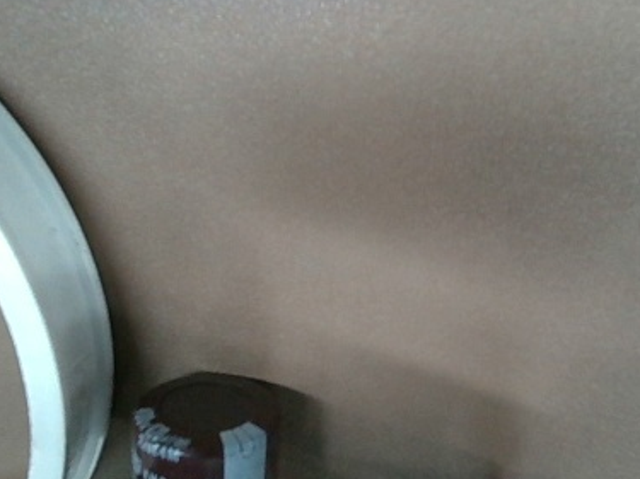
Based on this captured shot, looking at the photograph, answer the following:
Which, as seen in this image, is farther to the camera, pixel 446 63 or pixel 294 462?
pixel 294 462

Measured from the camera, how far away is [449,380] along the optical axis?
14.2cm

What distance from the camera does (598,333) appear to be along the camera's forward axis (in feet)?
0.437

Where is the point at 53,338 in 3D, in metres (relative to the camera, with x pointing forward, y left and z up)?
(0.127, 0.050, -0.019)

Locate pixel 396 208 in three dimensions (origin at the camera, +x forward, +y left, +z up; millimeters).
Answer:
(132, -15, 6)

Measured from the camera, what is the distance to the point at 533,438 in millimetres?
143

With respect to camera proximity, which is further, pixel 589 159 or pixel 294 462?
pixel 294 462

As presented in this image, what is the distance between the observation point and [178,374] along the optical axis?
151 mm

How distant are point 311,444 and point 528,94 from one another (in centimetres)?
9.0

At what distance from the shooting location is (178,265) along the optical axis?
14.3 cm

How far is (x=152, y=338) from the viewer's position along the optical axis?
0.149 metres

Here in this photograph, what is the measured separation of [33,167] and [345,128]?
6.3cm

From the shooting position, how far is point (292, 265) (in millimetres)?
139

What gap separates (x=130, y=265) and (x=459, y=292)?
0.231 ft

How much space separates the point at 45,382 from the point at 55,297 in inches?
0.65

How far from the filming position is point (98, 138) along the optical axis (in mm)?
138

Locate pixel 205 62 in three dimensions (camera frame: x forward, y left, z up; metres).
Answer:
(0.130, 0.022, 0.034)

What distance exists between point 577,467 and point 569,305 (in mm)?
40

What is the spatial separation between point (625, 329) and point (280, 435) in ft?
0.261

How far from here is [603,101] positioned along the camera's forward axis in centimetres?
12.0

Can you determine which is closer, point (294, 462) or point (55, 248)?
point (55, 248)
